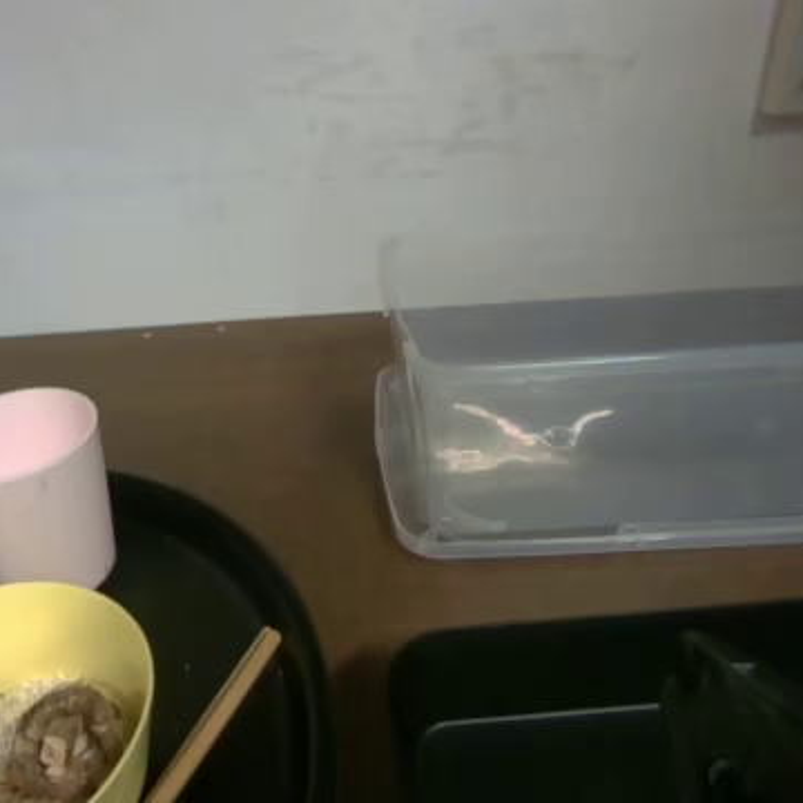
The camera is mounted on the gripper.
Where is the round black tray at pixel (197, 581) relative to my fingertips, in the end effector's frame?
Shift 5.5 centimeters left, 14.6 centimeters down and 20.0 centimeters forward.
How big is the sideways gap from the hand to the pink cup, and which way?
It's 12.4 centimeters left.
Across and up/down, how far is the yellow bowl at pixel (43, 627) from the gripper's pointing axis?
To center the yellow bowl at pixel (43, 627) on the tool axis, the gripper moves 10.7 centimeters left and 12.8 centimeters down.
